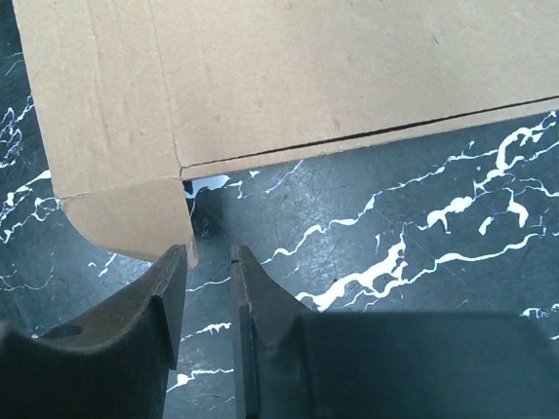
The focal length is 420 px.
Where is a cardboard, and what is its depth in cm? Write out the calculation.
Position in the image: (211, 70)
Edges: (37, 113), (539, 113)
Span in pixels = 539 − 37 = 502 px
True span ≈ 21.8 cm
Distance = focal length × true span / span in pixels = 420 × 21.8 / 502 = 18.2 cm
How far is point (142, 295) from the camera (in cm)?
9.6
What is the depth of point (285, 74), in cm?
18.1
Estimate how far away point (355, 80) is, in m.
0.18
